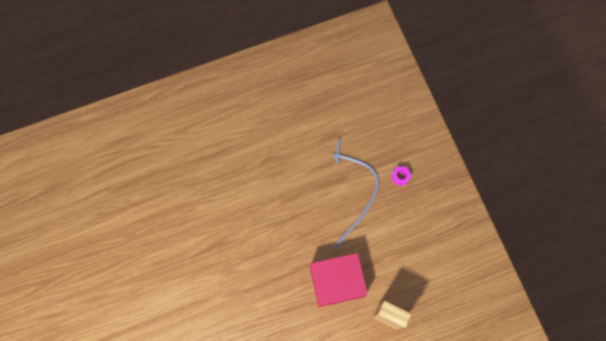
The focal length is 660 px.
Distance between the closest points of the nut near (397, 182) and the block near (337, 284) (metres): 0.134
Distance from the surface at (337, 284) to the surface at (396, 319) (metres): 0.101
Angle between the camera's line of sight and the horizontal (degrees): 74
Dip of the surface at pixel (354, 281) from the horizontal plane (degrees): 0
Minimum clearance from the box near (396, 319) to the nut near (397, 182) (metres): 0.190
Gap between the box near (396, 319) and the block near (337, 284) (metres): 0.023
